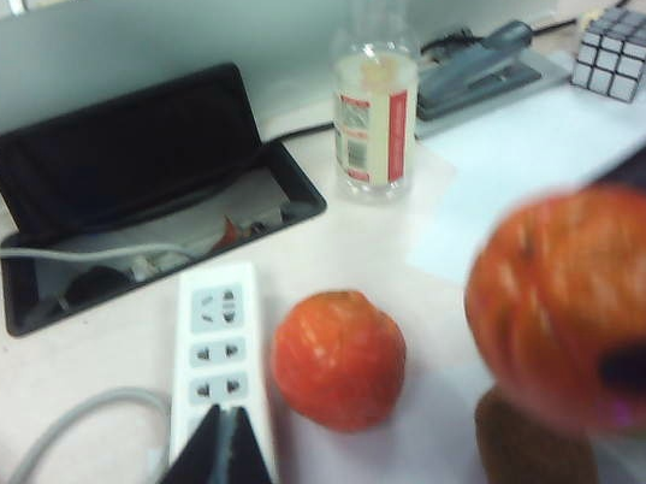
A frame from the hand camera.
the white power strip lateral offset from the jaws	3.0cm left
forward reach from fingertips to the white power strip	17.6cm
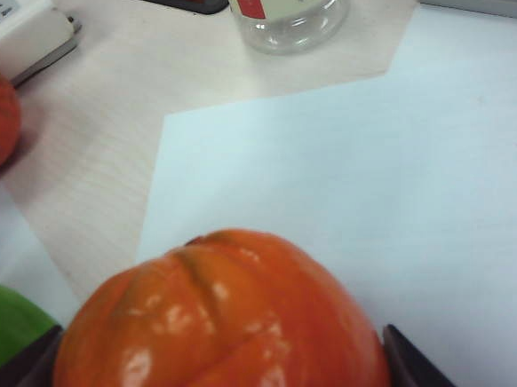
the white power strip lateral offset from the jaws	14.3cm left
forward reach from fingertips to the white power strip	19.3cm
